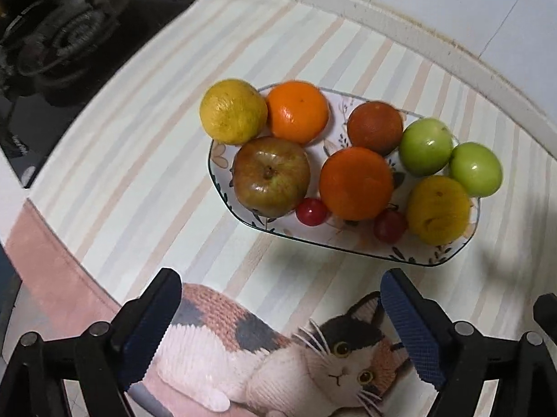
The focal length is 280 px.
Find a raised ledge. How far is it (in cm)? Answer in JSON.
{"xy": [414, 30], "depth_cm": 30.2}
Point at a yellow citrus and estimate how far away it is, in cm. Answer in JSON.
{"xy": [233, 111], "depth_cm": 20.5}
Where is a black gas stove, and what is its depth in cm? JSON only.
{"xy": [64, 52], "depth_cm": 30.1}
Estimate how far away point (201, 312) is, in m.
0.23
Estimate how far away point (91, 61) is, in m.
0.32
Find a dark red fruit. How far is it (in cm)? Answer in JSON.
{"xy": [374, 126], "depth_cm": 22.7}
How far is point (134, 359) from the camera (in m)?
0.07
